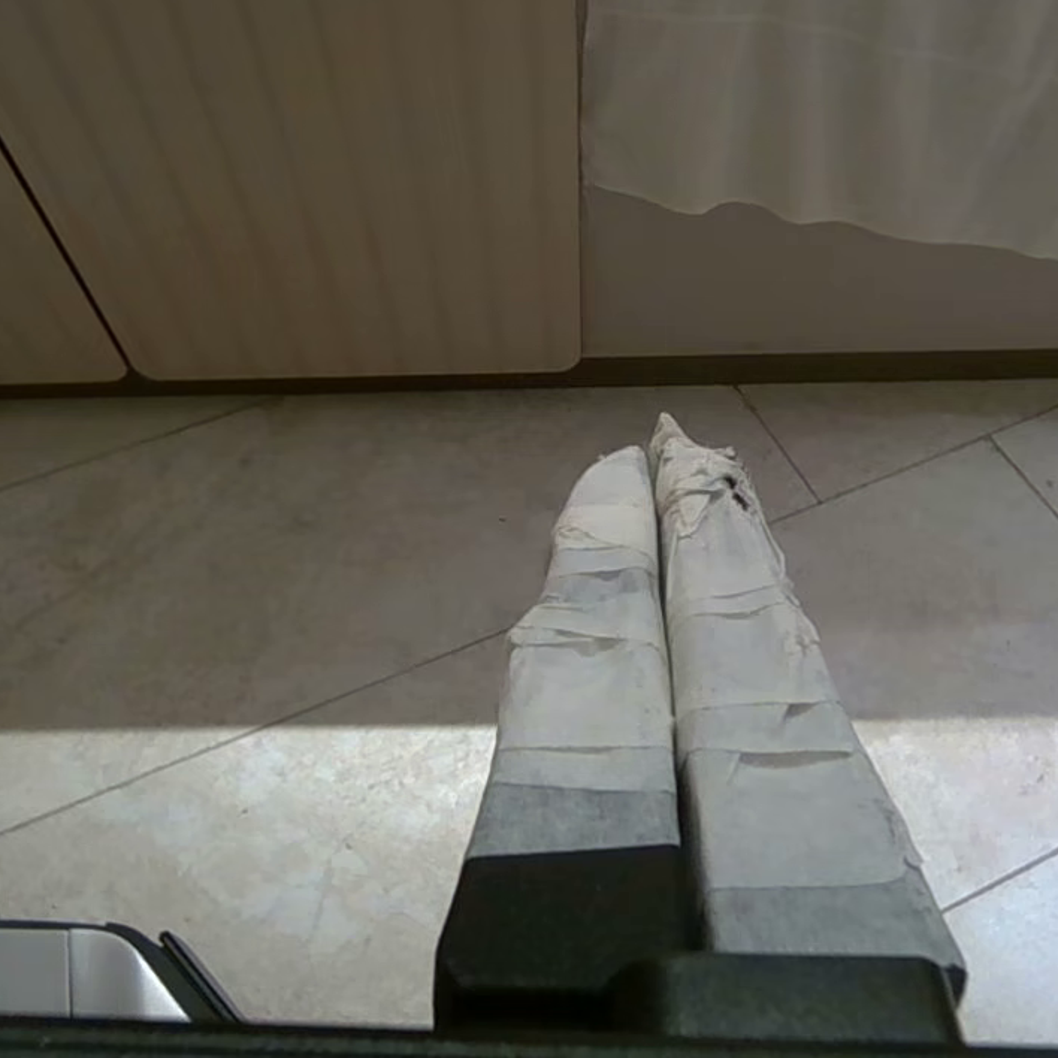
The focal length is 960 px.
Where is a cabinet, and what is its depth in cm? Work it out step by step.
Pixel: (286, 175)
Endpoints: (29, 181), (576, 181)
Size in the image = 576 − 29 = 547 px
Physical size ≈ 42.0 cm
Depth = focal length × physical size ÷ size in the image = 960 × 42.0 ÷ 547 = 73.7 cm
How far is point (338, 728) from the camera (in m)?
0.77
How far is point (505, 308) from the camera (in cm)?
84.9
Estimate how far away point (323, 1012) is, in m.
0.66
